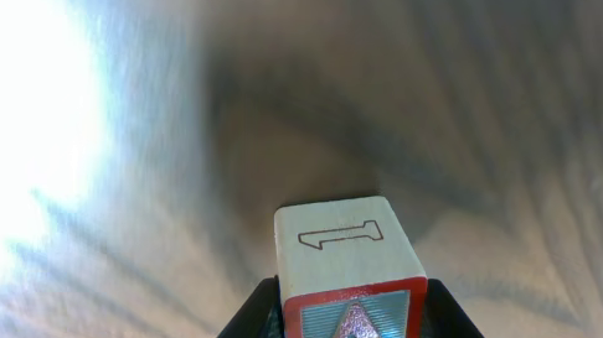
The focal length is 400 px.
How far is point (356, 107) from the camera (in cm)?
9.6
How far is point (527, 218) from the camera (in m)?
0.132
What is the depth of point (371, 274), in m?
0.082
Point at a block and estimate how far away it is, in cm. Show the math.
Position in the image: (351, 274)
Endpoints: (282, 298), (425, 285)
Apparent size = √((425 − 282)² + (298 − 285)²) = 144 px
True size ≈ 2.9 cm
Distance = focal length × true size / apparent size = 400 × 2.9 / 144 = 8.1 cm
